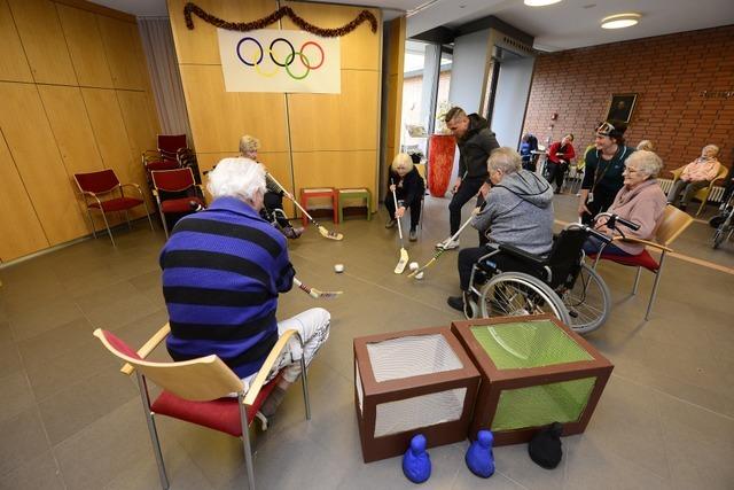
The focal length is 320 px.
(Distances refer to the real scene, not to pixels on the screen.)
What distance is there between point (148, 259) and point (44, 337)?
4.12 feet

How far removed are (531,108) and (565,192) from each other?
9.41ft

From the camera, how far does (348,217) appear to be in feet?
15.6

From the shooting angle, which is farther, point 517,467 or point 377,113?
point 377,113

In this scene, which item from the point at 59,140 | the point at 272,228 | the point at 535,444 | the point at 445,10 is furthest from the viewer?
the point at 445,10

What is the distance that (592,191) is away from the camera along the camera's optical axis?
10.1ft

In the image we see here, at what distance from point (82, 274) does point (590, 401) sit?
410 cm

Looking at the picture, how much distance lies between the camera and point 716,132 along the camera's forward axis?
18.9ft

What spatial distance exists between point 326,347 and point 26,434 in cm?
152

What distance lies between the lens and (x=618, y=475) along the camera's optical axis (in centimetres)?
139

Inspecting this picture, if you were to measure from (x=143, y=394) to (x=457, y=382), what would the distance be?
1.18 meters

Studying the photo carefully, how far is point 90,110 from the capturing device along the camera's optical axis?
3.83 meters

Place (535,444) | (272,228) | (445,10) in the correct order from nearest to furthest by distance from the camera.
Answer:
(272,228) < (535,444) < (445,10)

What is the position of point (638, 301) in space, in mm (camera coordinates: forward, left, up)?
(2688, -2284, -473)

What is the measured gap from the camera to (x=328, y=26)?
3.92 meters

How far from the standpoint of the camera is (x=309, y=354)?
1.53 metres

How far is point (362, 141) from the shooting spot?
4.56 meters

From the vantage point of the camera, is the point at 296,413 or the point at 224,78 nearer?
the point at 296,413

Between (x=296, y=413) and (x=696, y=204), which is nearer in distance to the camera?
(x=296, y=413)

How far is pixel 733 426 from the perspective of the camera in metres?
1.62

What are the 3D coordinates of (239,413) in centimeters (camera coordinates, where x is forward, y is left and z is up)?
(112, 45, -59)

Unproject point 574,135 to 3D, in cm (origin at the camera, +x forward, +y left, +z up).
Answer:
(758, -491, 259)

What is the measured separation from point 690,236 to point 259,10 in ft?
20.0
